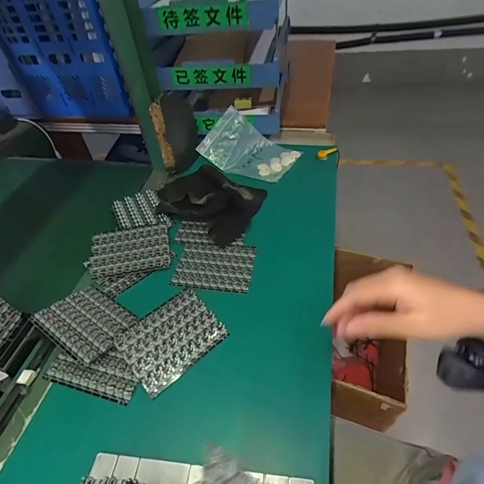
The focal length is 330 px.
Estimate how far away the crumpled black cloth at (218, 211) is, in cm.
55.6
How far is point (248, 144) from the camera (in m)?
0.60
